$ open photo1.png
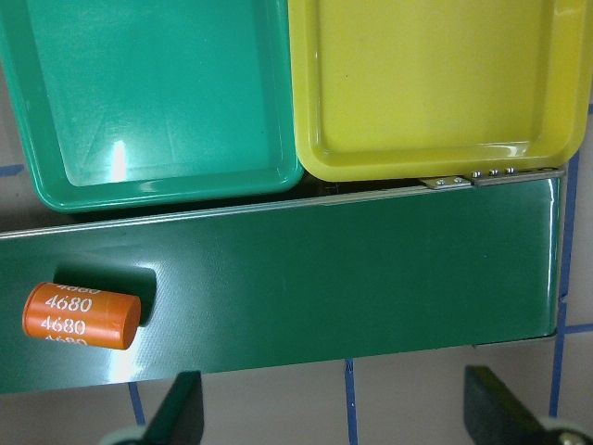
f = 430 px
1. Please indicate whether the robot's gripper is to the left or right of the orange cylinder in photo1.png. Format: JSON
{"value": "right"}
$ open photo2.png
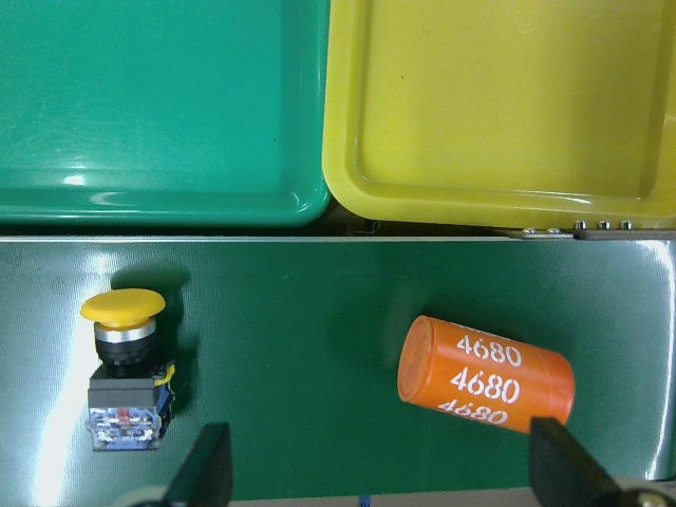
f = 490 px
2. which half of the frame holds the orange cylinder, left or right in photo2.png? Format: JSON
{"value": "right"}
